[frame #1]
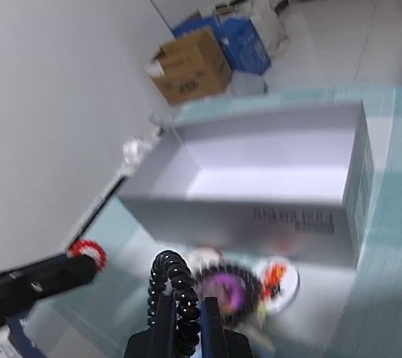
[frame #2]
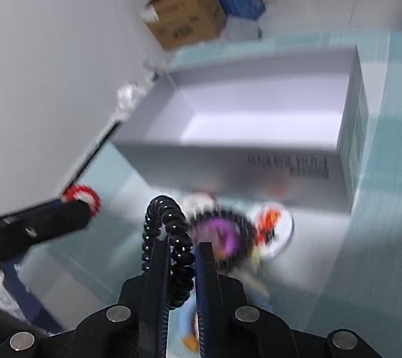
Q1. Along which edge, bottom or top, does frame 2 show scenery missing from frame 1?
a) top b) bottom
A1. b)

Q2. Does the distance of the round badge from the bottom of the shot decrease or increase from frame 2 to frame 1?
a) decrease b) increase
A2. a)

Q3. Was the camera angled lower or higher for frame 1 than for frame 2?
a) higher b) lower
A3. a)

